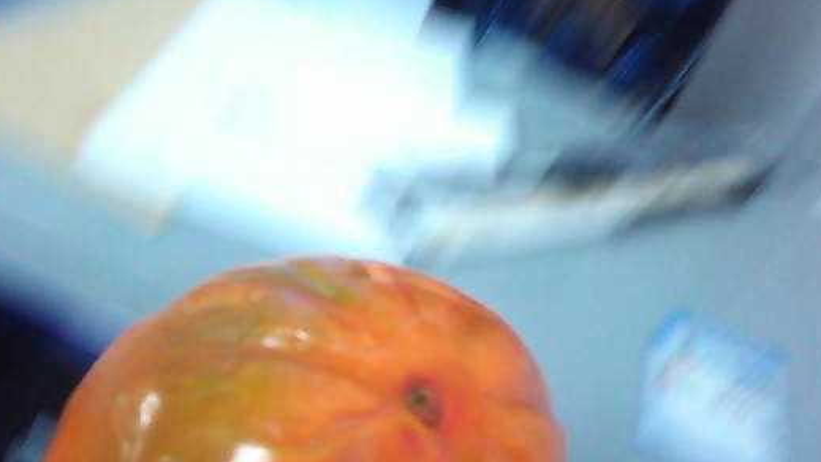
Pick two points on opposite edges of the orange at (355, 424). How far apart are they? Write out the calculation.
Actual size ≈ 6.5 cm
Endpoints: (60, 424), (556, 424)
Apparent size = 556 - 60 = 496 px
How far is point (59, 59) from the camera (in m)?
0.35
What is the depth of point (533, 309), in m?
0.29
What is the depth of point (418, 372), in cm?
9.1
